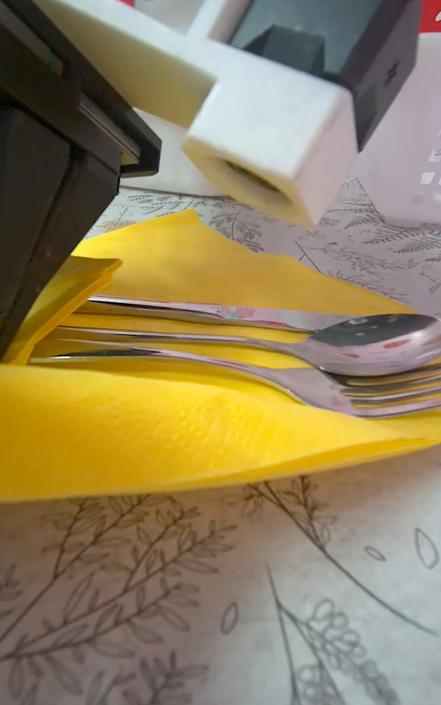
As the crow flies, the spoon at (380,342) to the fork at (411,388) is 0.018 meters.
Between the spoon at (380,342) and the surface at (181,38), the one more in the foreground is the surface at (181,38).
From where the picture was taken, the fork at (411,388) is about 0.137 meters away.
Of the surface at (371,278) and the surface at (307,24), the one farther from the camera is the surface at (371,278).
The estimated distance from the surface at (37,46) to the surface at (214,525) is 0.127 meters.
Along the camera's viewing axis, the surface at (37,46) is 0.100 meters out.
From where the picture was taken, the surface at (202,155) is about 0.095 meters away.
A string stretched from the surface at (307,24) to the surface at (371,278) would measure 0.152 meters.
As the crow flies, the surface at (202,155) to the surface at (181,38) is 0.023 meters.
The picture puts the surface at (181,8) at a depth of 0.103 meters.
